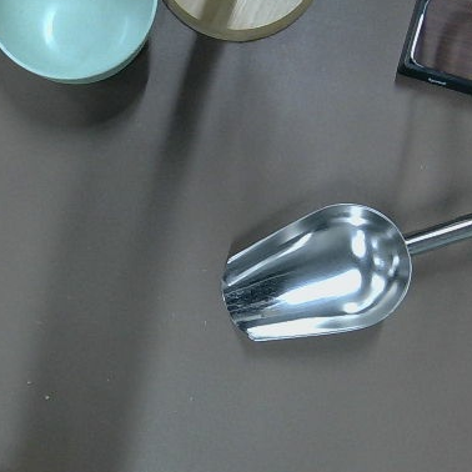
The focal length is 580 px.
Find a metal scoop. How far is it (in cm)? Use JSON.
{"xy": [330, 275], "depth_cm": 46.0}
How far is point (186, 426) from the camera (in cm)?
47.1
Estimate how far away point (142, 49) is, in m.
0.50
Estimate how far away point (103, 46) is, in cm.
48.7
